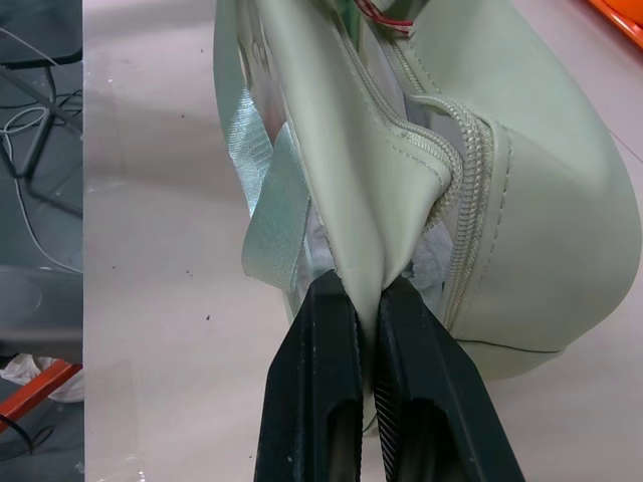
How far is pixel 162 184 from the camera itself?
0.873 ft

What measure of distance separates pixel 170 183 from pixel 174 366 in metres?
0.124

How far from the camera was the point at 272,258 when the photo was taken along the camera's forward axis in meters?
0.143

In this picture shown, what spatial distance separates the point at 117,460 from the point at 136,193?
0.159 meters

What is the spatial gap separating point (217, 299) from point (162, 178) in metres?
0.103

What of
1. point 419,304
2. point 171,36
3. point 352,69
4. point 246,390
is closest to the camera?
point 419,304

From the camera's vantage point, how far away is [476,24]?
130 millimetres

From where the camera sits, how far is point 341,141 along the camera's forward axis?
0.085 metres

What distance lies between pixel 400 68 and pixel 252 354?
0.487 feet

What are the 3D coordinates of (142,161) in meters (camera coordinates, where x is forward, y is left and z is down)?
(0.279, 0.123, -0.056)

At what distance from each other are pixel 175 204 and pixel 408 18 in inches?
7.08

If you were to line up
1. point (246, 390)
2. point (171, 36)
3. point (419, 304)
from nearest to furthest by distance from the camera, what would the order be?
point (419, 304) < point (246, 390) < point (171, 36)

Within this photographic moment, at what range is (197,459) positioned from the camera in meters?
0.179

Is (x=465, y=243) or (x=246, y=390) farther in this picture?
(x=246, y=390)

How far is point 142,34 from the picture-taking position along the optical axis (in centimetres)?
36.5

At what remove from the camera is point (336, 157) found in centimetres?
8.4

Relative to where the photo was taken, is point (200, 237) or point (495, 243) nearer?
point (495, 243)

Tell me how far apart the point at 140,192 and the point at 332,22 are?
19.9 centimetres

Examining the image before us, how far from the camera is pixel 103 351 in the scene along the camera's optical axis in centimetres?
20.7

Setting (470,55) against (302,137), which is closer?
(302,137)

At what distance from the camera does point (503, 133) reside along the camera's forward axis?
78mm

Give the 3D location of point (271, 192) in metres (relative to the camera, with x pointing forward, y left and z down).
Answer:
(0.137, 0.016, -0.017)

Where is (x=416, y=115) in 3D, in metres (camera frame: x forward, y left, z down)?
(0.105, -0.026, -0.033)
